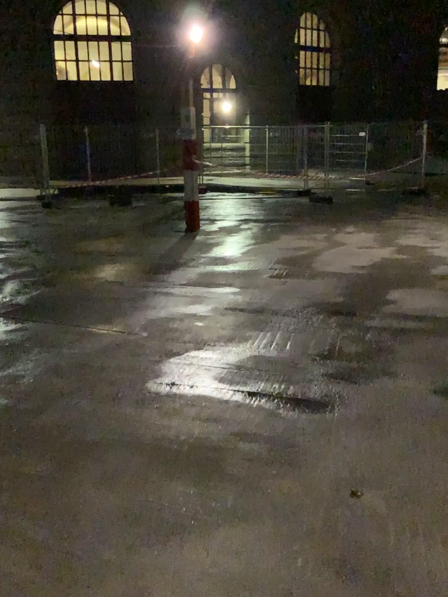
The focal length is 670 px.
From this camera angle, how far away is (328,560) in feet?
7.18

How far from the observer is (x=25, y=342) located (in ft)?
15.5

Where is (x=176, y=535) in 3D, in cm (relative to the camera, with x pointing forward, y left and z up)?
(236, 16, -83)

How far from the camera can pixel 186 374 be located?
4075 mm

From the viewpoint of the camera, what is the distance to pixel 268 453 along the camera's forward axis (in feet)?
9.83

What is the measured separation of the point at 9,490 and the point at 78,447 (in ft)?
1.44

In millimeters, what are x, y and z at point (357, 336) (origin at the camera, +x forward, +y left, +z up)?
(4833, -960, -274)

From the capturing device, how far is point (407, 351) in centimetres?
446

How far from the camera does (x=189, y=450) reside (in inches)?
119

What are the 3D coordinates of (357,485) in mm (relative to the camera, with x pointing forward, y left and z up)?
(2688, -534, -749)

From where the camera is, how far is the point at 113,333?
495cm

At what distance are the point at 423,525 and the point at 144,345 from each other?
8.68 ft

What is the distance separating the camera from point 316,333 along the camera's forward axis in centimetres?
492

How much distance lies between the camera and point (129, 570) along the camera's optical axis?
85.2 inches
